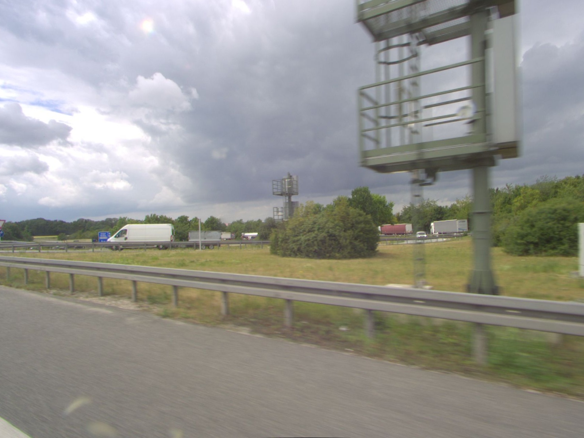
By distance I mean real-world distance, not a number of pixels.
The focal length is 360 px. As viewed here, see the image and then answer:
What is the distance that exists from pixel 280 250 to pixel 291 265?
664cm

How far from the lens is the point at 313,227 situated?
21.7 meters

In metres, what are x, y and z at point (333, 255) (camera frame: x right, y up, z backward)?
(2.41, -2.02, -20.44)

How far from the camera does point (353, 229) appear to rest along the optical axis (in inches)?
872

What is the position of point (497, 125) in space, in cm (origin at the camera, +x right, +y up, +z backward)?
(279, 122, -478)

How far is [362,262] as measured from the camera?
1848 cm

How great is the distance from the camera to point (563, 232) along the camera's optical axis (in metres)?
19.8

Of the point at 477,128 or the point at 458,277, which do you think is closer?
the point at 477,128

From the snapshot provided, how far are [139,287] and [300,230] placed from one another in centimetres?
1376

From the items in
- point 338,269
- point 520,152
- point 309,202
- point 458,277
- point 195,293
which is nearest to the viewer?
point 520,152

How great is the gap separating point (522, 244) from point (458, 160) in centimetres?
1903

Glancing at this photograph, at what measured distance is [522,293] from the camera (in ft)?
28.4

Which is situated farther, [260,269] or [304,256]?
[304,256]

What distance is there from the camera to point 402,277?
1163 cm

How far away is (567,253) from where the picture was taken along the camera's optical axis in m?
19.4

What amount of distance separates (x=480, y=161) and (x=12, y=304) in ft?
29.6

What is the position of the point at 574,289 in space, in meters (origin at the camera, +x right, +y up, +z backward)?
(7.33, -1.75, -8.99)

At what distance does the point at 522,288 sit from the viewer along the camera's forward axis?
353 inches

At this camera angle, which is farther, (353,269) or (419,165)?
(353,269)

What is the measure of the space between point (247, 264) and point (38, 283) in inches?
306

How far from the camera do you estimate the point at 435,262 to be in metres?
19.0

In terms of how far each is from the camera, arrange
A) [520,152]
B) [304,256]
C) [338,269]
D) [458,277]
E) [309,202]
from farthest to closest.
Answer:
[309,202]
[304,256]
[338,269]
[458,277]
[520,152]

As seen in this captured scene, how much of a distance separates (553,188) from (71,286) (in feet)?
286
